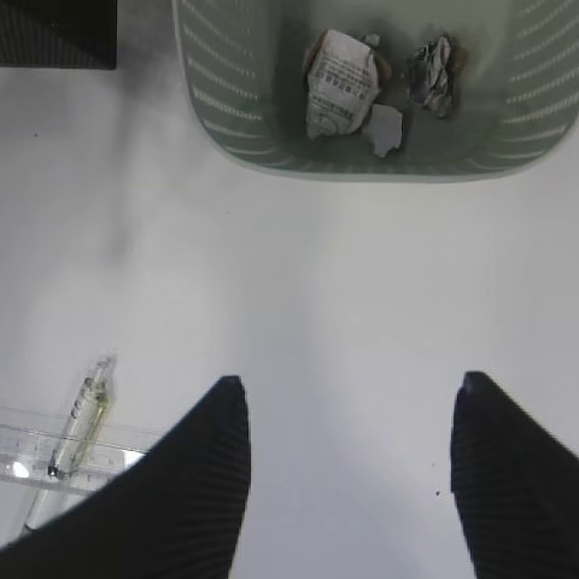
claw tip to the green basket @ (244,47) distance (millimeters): 216
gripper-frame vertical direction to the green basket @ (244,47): up
